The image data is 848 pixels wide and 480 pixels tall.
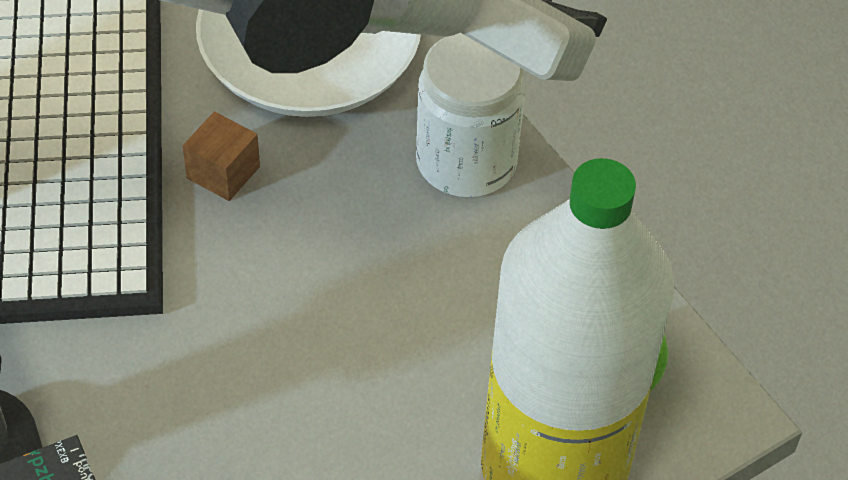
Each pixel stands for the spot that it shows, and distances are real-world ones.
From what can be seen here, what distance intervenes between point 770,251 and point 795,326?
0.112 metres

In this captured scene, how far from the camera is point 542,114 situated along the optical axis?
2.325m

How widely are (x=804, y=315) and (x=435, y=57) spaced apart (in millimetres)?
1112

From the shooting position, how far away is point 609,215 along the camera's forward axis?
0.828m

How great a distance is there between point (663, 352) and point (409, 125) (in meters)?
0.269

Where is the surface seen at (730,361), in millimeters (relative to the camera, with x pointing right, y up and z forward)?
(198, -78, 1143)

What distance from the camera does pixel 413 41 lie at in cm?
124.9

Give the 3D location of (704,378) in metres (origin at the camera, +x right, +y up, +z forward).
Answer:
(0.180, -0.089, 1.135)

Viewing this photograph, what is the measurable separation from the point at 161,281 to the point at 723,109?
4.352 feet

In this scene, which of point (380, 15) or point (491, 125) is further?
point (491, 125)

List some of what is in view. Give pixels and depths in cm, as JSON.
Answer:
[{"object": "block", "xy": [221, 156], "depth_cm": 118.5}, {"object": "bottle", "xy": [576, 336], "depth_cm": 86.7}]

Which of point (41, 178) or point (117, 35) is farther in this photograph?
point (117, 35)

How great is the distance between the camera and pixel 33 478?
859 mm

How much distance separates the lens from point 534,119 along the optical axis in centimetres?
231.9

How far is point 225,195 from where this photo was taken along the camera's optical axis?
1.206 meters

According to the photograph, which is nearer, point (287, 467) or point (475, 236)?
point (287, 467)

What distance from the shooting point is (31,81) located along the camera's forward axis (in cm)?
124.5

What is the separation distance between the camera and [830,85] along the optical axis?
2.367 metres
